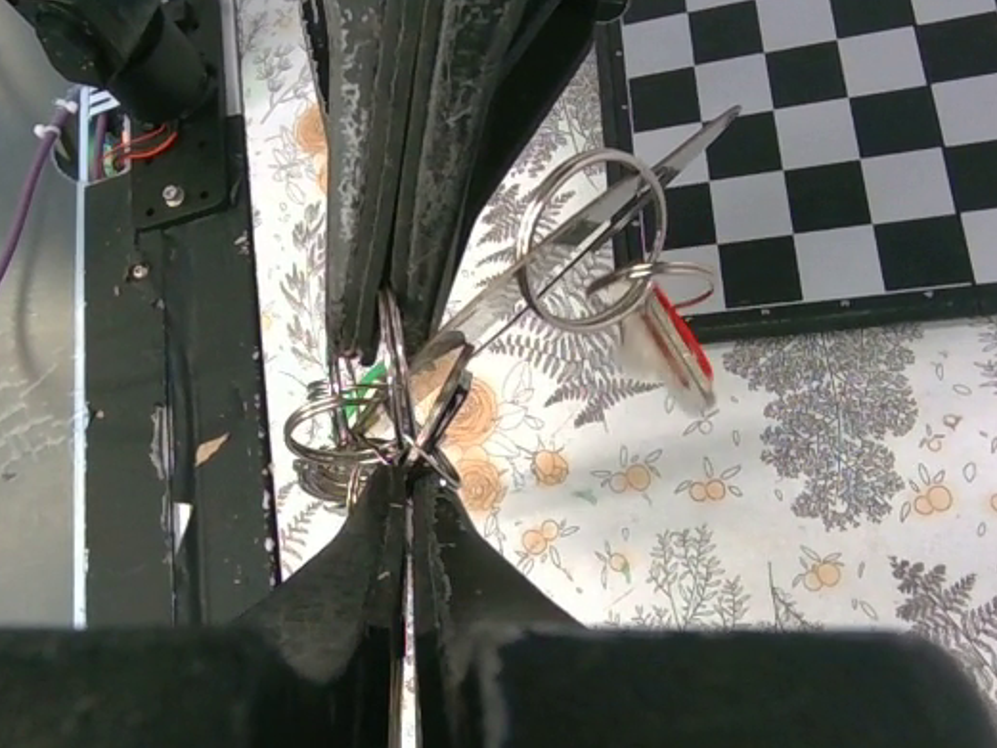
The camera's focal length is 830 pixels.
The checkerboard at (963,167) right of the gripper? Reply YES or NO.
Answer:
YES
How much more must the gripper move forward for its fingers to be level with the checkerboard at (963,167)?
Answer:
24.7 centimeters
